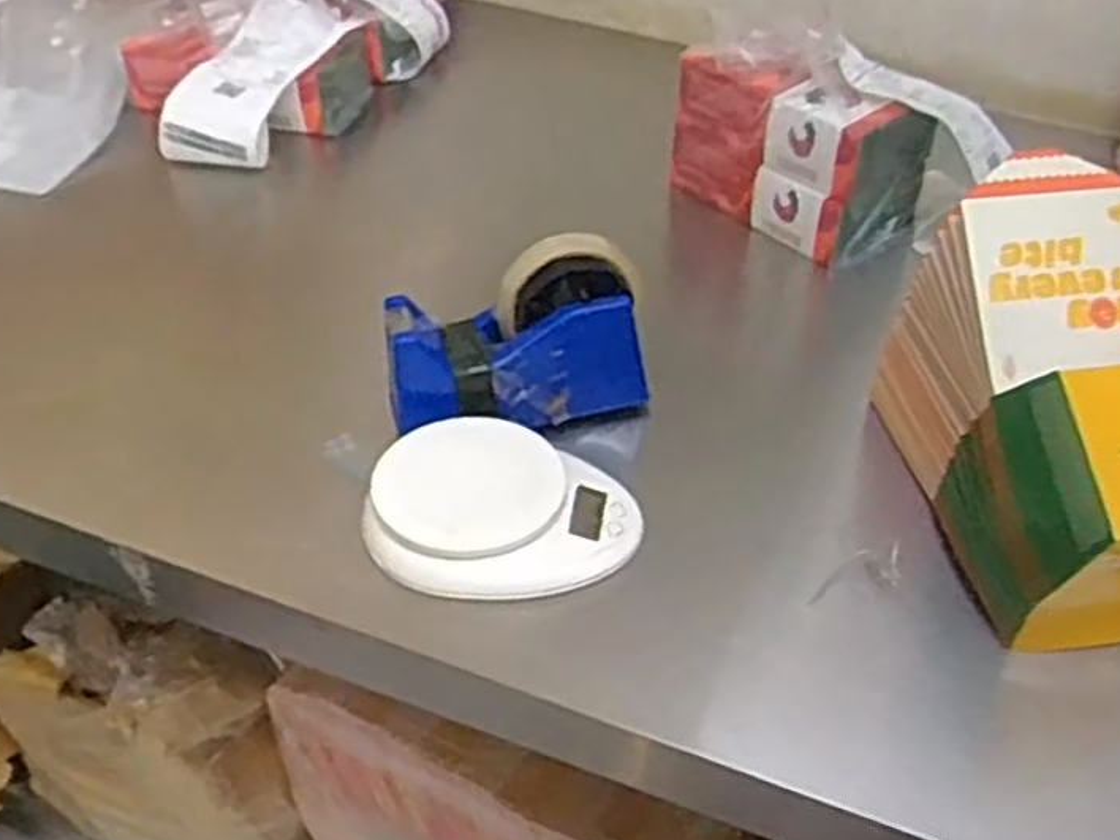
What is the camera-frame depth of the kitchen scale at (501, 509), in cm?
61.0
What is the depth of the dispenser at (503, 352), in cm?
66.2
